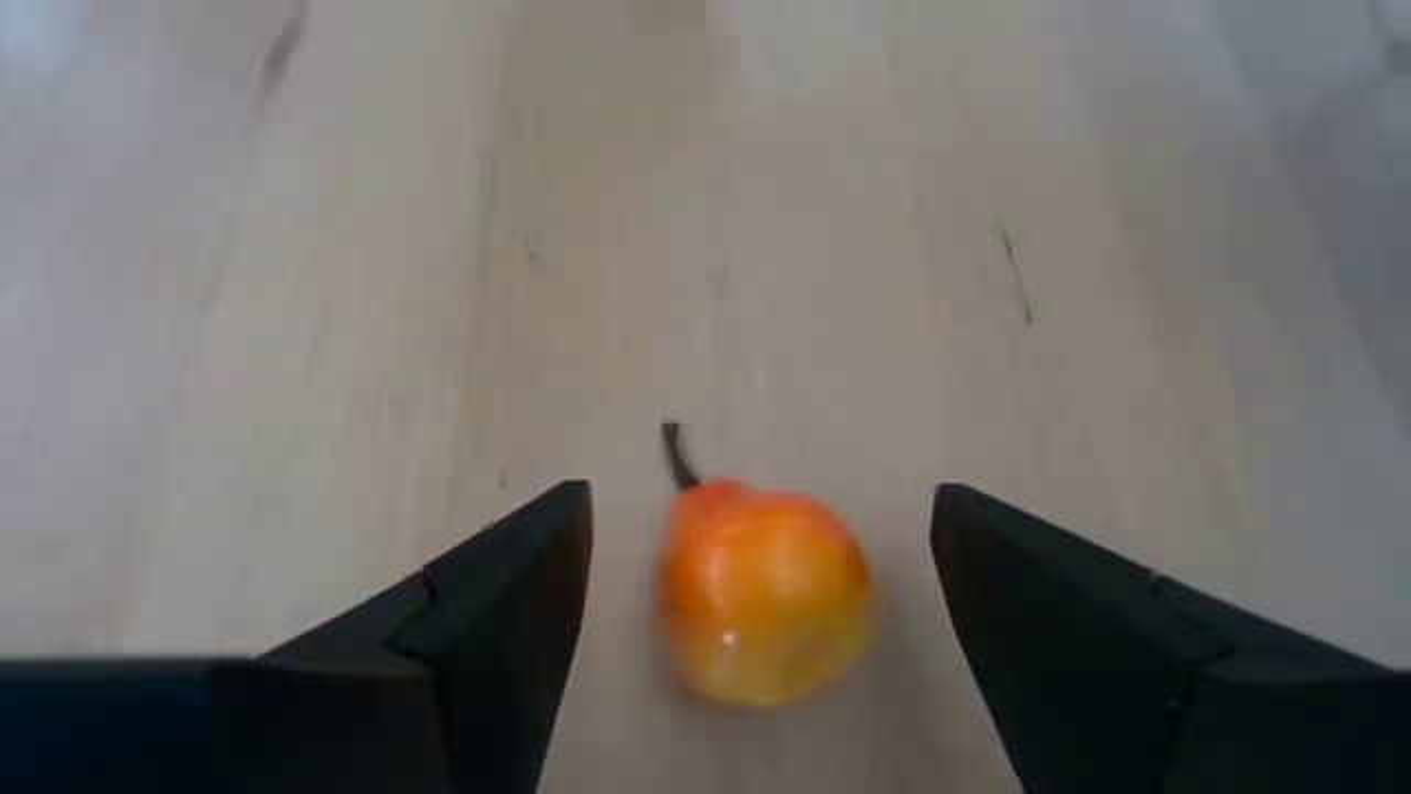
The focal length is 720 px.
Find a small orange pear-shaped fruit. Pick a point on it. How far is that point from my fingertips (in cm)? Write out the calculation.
Where the fingertips would meet: at (771, 516), depth ~ 10.9 cm
Small orange pear-shaped fruit: at (763, 589), depth ~ 9.7 cm
Forward = object depth - fingertip depth = 9.7 - 10.9 = -1.2 cm
Right of the fingertips ~ -0.2 cm
Down from the fingertips ~ 0.8 cm
Total distance = sqrt(forward**2 + right**2 + down**2) = sqrt((-1.2)**2 + (-0.2)**2 + 0.8**2) = 1.5 cm
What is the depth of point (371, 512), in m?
0.12
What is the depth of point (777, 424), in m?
0.14
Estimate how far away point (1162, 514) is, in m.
0.13
